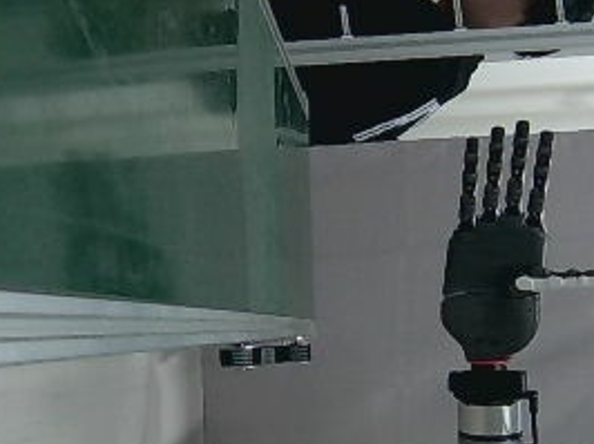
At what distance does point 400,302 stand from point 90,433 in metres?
0.66

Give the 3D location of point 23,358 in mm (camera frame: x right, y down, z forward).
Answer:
(-70, 35, 261)

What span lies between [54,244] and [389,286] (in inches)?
50.04

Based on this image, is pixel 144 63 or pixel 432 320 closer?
pixel 144 63

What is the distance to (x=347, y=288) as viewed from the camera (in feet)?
5.09

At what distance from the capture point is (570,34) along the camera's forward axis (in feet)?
5.09

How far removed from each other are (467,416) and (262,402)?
0.46 metres

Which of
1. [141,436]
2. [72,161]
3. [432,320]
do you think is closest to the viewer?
[72,161]

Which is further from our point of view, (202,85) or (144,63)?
(202,85)

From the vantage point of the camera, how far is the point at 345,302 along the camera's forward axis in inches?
61.04

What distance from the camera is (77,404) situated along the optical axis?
0.95 metres

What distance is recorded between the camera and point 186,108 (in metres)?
0.53

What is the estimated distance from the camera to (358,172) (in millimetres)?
1570

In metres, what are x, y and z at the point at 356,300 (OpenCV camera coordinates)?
(0.089, 0.118, 1.549)

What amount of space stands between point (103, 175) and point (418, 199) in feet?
4.03

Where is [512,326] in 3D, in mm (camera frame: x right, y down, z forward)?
(246, 120, 1172)

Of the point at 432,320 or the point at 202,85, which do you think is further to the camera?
the point at 432,320

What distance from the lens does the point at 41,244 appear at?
0.28 m

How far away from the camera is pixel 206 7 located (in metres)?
0.61

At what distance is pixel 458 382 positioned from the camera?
116.3cm

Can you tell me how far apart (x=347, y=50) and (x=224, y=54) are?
3.106ft

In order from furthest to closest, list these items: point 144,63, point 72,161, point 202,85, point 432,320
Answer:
point 432,320 > point 202,85 > point 144,63 > point 72,161

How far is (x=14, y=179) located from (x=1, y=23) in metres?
0.04
